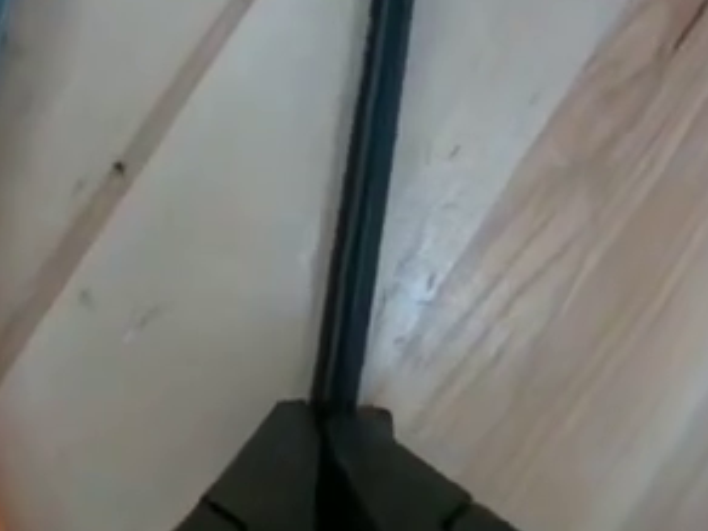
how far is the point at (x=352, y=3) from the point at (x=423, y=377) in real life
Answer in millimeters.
~49 mm.
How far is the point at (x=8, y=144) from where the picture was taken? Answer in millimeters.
~93 mm.
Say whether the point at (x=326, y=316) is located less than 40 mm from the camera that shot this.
No.
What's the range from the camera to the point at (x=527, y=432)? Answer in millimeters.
~111 mm.
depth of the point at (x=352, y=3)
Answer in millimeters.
~104 mm.
